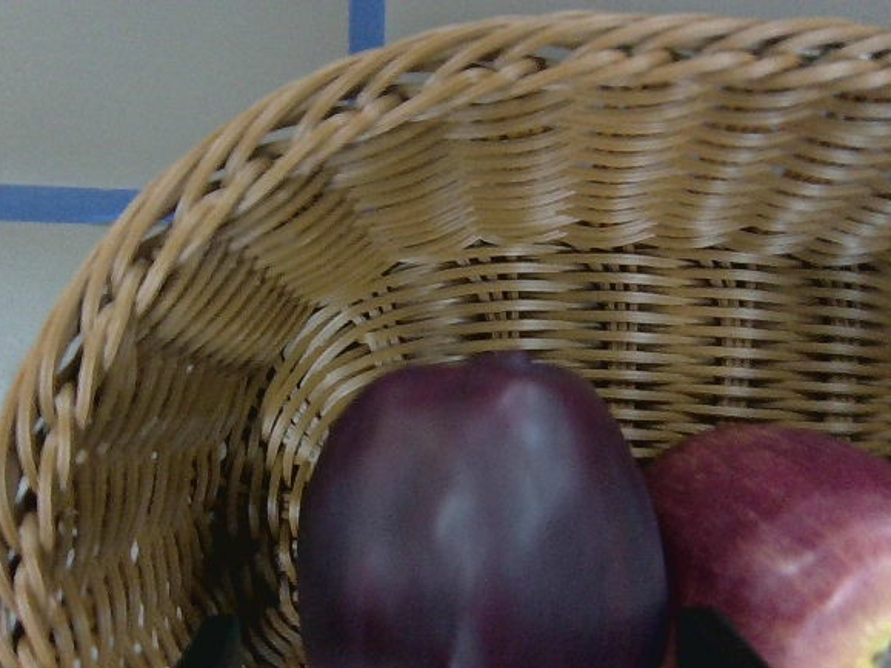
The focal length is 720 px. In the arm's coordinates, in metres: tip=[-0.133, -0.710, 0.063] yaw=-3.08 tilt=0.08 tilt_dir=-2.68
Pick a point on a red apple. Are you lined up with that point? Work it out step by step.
Red apple: at (784, 554)
Spot straight below the gripper: (454, 627)
Error right in the image: about 0.065 m
Error up in the image: about 0.019 m
Image right, in the arm's axes = (cos(yaw), sin(yaw)) = (cos(-3.08), sin(-3.08)) = (-0.998, -0.062)
Image up, in the arm's axes = (-sin(yaw), cos(yaw)) = (0.062, -0.998)
Move = error right * image right + error up * image up = 0.065 * (-0.998, -0.062) + 0.019 * (0.062, -0.998) = (-0.064, -0.023) m
Goal = tip + move = (-0.133, -0.710) + (-0.064, -0.023) = (-0.197, -0.733) m
Length of the move = sqrt((-0.064)^2 + (-0.023)^2) = 0.068 m
Lined up (within 0.02 m)? 0.068 >= 0.02, so no
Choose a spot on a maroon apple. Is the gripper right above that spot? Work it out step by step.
Maroon apple: at (483, 539)
Spot straight below the gripper: (454, 627)
Error right in the image: about 0.003 m
Error up in the image: about 0.027 m
Image right, in the arm's axes = (cos(yaw), sin(yaw)) = (cos(-3.08), sin(-3.08)) = (-0.998, -0.062)
Image up, in the arm's axes = (-sin(yaw), cos(yaw)) = (0.062, -0.998)
Move = error right * image right + error up * image up = 0.003 * (-0.998, -0.062) + 0.027 * (0.062, -0.998) = (-0.001, -0.027) m
Goal = tip + move = (-0.133, -0.710) + (-0.001, -0.027) = (-0.134, -0.737) m
Length of the move = sqrt((-0.001)^2 + (-0.027)^2) = 0.027 m
Lined up (within 0.02 m)? 0.027 >= 0.02, so no
